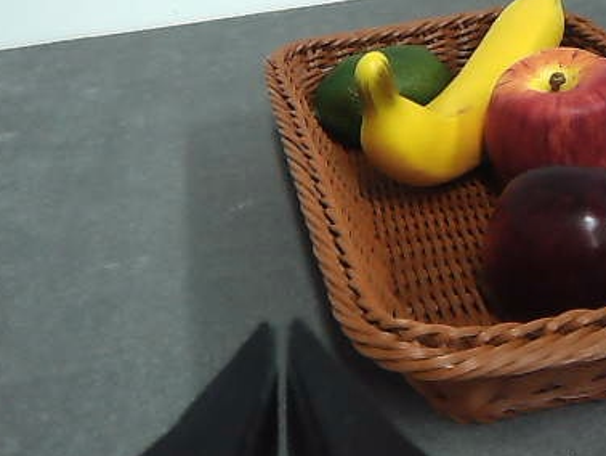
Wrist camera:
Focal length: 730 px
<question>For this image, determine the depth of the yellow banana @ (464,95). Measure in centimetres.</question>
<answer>38.0 centimetres</answer>
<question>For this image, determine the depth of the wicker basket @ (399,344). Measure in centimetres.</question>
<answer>22.3 centimetres</answer>
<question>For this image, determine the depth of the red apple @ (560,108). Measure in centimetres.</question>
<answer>32.4 centimetres</answer>
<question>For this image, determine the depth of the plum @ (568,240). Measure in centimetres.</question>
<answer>26.3 centimetres</answer>
